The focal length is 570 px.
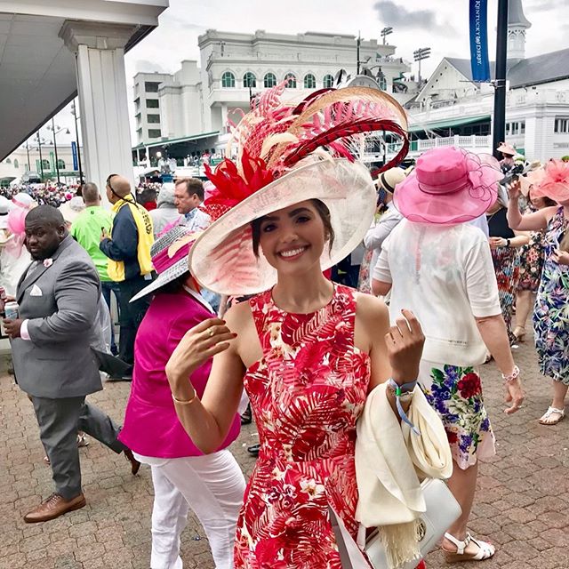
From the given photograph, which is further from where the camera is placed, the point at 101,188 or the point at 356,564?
the point at 101,188

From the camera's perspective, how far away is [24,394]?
5.87 meters

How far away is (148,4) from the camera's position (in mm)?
7234

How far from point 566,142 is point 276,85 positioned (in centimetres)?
4420

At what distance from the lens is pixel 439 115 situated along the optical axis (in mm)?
42438

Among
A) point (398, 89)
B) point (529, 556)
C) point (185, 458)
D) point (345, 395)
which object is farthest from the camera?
point (398, 89)

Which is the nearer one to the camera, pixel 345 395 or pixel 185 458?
pixel 345 395

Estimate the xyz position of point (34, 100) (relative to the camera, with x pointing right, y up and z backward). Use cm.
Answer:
(-673, 496, -1522)

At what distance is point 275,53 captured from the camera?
79.5 meters

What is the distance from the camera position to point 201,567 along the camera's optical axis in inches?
119

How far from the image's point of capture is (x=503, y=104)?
900 cm

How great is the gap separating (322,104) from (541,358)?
387cm

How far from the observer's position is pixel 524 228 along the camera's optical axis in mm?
4637

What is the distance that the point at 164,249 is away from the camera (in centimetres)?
267

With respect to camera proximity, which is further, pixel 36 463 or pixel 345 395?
pixel 36 463

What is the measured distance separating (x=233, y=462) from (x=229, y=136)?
1561 mm

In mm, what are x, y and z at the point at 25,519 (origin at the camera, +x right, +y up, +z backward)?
(-1627, -1477, -3553)

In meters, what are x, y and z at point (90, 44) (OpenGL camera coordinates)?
(-2.58, 3.19, -7.52)

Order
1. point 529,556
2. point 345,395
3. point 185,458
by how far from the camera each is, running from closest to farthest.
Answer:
1. point 345,395
2. point 185,458
3. point 529,556

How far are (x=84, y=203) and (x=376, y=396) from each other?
6.58 m

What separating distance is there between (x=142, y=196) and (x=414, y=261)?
21.9 ft

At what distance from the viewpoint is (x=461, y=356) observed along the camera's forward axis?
2.74m

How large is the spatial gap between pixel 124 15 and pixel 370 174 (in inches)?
262
